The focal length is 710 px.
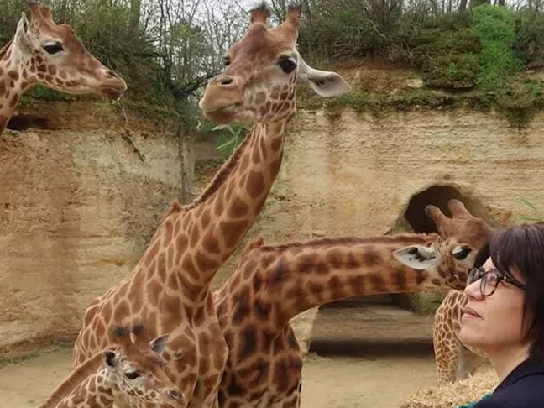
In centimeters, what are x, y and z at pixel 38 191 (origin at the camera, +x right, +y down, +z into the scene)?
(-323, -16, 986)

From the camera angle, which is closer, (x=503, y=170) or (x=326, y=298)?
(x=326, y=298)

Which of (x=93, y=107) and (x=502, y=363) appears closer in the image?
(x=502, y=363)

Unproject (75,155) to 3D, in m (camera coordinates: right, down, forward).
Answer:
(-2.79, -0.68, 10.14)

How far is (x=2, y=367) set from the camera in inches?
371

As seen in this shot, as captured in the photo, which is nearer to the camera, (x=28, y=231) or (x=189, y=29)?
(x=28, y=231)

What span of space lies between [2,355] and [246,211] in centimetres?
709

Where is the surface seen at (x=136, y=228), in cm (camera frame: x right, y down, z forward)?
(-201, 37, 1056)

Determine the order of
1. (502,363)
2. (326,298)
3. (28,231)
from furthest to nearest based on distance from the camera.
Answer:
(28,231) → (326,298) → (502,363)

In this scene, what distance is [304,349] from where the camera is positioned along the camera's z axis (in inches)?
399

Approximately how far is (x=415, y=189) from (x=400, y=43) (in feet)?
7.51

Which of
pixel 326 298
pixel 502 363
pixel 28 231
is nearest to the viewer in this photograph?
pixel 502 363

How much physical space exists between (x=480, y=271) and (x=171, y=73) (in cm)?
1141

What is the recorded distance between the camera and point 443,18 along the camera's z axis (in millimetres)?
11067

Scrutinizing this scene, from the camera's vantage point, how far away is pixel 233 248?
3803 millimetres

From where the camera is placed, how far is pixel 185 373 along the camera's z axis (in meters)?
3.62

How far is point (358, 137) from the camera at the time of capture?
10.2m

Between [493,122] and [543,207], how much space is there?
1.40 meters

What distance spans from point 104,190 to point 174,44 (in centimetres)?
342

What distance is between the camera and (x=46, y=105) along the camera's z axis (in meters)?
10.3

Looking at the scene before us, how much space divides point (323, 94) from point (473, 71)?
7.56 metres

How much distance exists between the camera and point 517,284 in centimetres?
140

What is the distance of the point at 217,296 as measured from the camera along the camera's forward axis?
4583 millimetres
